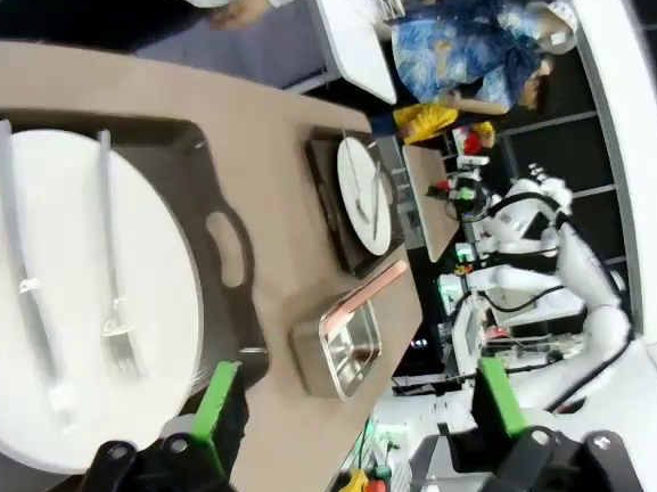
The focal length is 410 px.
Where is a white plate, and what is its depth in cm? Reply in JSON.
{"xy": [356, 169], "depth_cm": 87.7}
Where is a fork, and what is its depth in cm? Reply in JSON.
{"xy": [116, 331], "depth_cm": 28.8}
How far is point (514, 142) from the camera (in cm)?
408.4
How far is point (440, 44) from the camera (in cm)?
162.6
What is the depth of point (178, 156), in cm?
39.9
